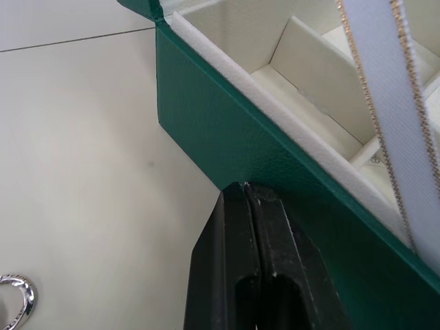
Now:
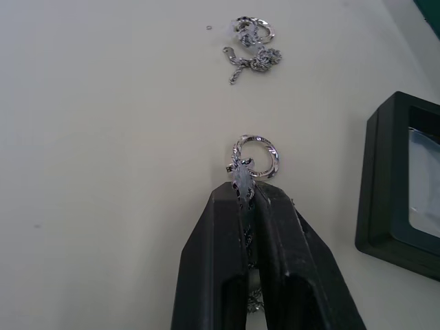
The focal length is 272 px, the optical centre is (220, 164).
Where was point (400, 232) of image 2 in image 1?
moved
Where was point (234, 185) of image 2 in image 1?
on the gripper
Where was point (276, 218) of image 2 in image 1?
on the gripper
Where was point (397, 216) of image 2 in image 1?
moved
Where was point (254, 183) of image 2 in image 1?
on the gripper
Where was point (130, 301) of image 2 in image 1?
out of view
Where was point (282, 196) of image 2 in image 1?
on the gripper
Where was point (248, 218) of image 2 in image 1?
moved
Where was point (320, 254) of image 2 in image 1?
on the gripper
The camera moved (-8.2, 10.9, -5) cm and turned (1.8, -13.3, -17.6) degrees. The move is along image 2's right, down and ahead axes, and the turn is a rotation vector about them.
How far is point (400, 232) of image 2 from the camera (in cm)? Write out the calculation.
In image 1: it moved, so can't triangulate
Depth by eye ≈ 8.7 cm
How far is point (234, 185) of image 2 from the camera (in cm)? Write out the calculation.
In image 1: it moves with the camera, so can't triangulate
Depth by eye ≈ 9.5 cm
